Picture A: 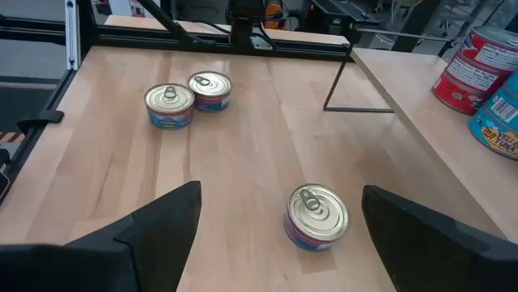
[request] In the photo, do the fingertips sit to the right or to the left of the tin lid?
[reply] right
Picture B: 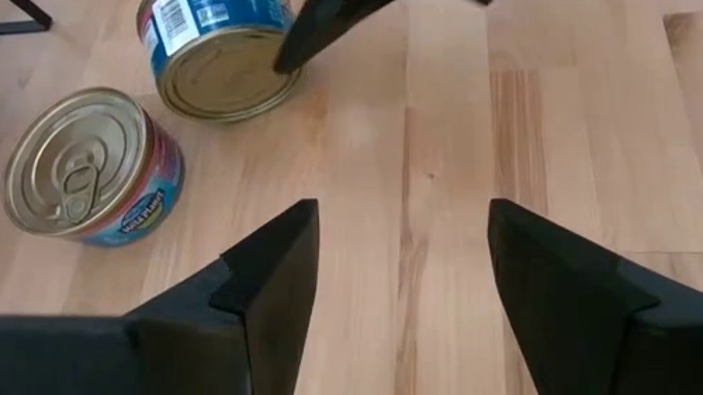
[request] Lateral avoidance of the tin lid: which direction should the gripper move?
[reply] right
